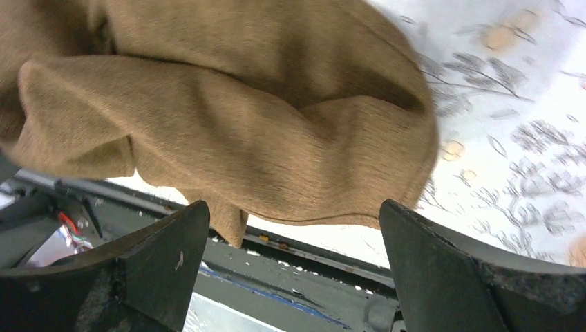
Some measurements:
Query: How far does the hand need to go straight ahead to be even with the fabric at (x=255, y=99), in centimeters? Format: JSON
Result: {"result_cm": 6.2}
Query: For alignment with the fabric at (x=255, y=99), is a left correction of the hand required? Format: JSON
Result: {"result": true}
